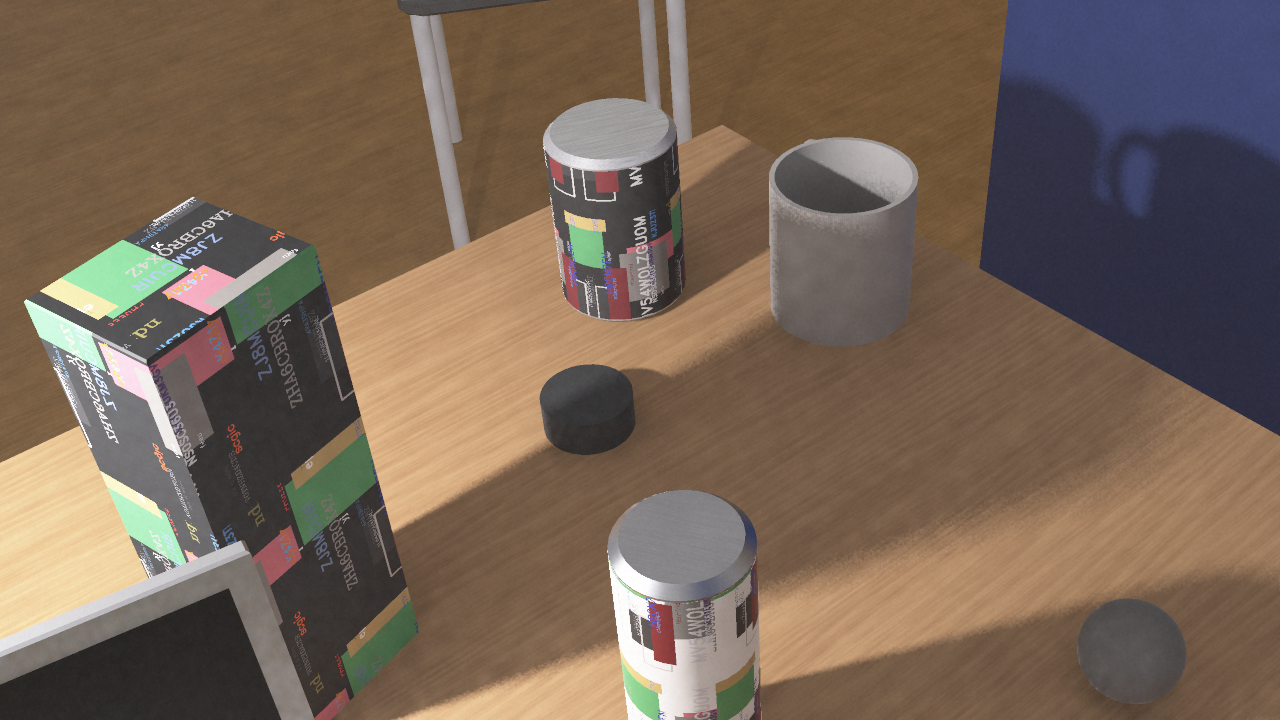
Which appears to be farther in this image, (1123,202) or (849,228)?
(1123,202)

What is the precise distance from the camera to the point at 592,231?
75.3 centimetres

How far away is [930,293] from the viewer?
2.611ft

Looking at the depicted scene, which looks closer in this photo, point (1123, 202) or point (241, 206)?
point (1123, 202)

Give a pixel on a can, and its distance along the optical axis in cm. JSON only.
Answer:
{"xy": [616, 208], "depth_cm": 74.1}

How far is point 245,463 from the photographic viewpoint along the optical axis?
49.7 centimetres

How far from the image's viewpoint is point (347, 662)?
58.9cm

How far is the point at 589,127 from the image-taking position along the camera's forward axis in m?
0.753

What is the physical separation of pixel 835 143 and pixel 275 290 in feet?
1.269

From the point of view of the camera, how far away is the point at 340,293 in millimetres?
2213

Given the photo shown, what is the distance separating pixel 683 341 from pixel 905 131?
1805mm

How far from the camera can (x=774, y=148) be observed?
2.463 m

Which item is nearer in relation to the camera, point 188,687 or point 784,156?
point 188,687

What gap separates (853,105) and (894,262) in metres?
1.891

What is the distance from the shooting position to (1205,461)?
26.62 inches

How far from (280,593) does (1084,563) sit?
0.359 metres

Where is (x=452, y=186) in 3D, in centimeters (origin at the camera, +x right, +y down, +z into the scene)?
(-29.9, -27.7, 218.0)

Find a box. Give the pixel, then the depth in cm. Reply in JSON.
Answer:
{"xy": [235, 428], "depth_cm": 48.7}

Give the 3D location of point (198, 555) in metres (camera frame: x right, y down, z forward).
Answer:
(-0.167, 0.074, 0.517)
